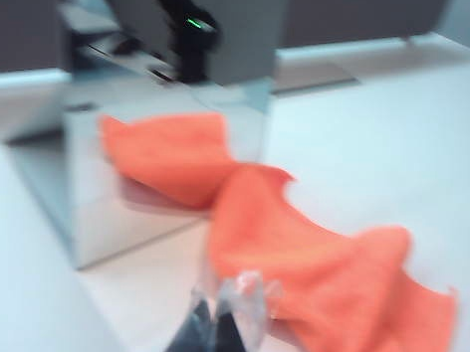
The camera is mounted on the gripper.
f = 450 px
Query: With depth held fixed, what translation aligns the gripper with the cloth at <367, 322>?
Result: Right: 9.2 cm, down: 20.4 cm.
Query: how far do the fingers have to go forward to get to the cloth at <367, 322>
Result: 16.7 cm.
